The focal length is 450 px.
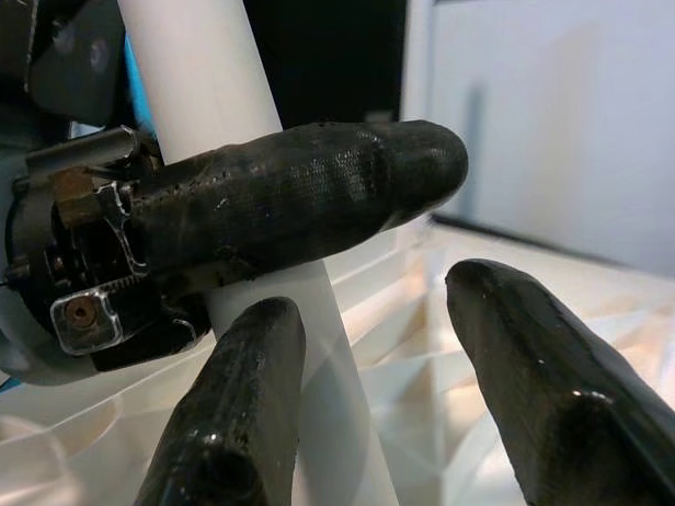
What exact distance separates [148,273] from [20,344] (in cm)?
3.7

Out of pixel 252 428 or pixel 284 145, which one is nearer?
pixel 252 428

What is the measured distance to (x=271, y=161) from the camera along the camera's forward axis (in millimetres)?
84

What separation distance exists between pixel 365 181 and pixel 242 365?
40mm

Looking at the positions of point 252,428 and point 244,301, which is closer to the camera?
point 252,428

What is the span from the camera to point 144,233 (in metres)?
0.080

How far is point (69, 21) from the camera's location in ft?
0.336

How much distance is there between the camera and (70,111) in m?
0.104

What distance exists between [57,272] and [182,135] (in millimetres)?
36

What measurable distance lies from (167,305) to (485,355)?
58 mm

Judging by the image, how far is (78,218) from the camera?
0.276ft

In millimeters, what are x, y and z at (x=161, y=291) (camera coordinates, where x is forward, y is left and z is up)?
(79, 32, -7)

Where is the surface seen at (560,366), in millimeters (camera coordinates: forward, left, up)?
(60, -30, -15)

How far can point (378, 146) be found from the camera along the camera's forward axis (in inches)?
3.29

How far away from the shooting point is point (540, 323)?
6.7 cm

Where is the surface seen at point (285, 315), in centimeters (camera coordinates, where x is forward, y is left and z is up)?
(9.2, 1.1, -1.3)

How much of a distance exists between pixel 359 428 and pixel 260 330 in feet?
0.133

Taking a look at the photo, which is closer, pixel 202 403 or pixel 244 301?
pixel 202 403

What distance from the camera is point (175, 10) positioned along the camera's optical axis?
0.091 metres

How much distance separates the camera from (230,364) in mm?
72

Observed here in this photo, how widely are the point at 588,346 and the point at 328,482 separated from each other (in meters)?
0.070
